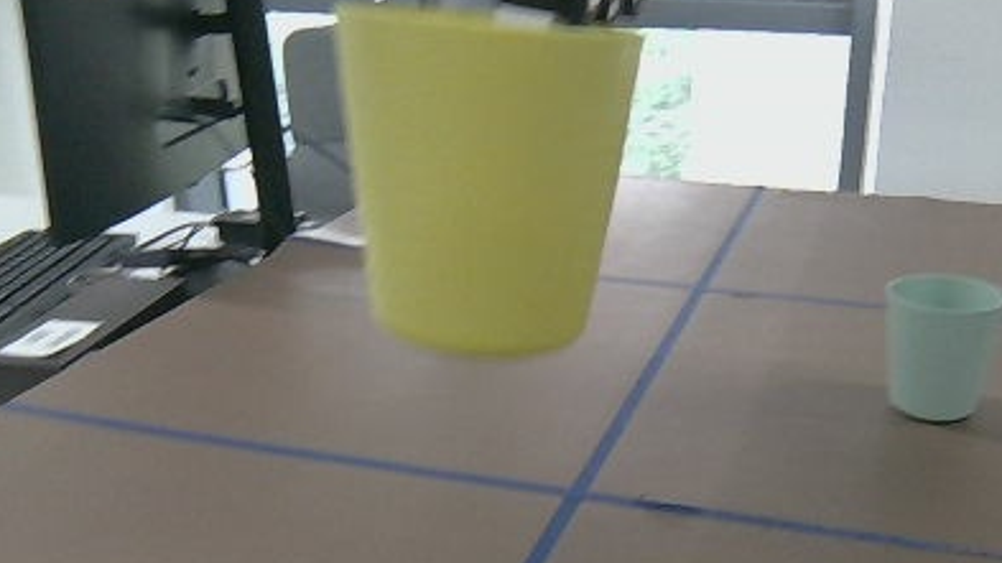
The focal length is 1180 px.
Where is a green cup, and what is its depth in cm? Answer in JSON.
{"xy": [942, 317], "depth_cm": 79.0}
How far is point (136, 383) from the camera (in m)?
0.878
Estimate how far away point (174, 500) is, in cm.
71.9
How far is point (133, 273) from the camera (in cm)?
120.9
